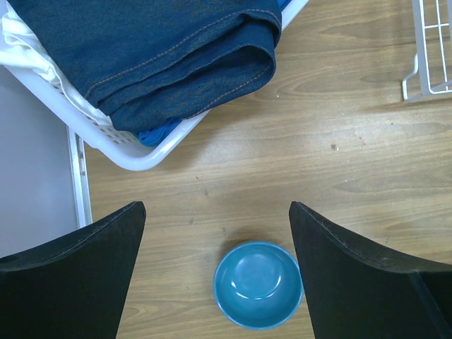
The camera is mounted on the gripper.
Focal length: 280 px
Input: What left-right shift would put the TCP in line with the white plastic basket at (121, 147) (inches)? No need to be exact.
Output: Left 4 in
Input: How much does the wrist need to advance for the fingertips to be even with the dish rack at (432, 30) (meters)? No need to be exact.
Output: 0.32 m
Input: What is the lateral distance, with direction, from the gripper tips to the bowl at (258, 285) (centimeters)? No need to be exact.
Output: Right 5 cm
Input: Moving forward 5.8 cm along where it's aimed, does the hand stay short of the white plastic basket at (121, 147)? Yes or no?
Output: Yes
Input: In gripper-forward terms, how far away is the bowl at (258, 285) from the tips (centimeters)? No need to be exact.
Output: 5 cm
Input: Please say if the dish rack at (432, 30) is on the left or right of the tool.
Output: Right
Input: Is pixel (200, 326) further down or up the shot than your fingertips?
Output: Down
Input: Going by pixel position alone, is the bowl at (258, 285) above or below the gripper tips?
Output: Below
